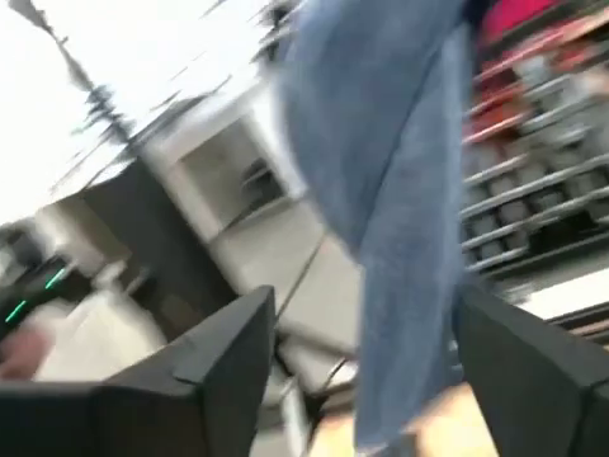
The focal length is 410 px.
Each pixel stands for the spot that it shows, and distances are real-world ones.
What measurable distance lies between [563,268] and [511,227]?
34.9 centimetres

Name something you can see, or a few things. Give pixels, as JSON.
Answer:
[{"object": "blue cloth", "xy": [390, 191]}]

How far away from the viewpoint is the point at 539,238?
219.2 centimetres

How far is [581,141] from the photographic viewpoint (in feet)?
6.399

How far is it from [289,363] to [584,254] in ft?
6.570

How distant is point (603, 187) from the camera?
199.1 centimetres

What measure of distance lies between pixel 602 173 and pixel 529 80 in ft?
1.989

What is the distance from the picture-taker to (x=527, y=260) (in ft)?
7.282

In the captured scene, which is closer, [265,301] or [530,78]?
[265,301]

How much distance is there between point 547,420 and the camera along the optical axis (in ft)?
0.211

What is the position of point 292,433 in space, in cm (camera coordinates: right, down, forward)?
(-2.2, 39.2, 77.4)

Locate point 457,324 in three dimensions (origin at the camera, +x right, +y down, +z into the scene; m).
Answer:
(0.038, 0.024, 0.099)

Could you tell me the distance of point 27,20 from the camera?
2.038 feet

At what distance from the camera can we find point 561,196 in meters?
2.073

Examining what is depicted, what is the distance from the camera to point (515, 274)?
88.58 inches

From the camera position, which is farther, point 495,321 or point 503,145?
point 503,145

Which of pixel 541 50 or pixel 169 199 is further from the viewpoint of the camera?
pixel 541 50

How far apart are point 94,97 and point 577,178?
2.210 metres
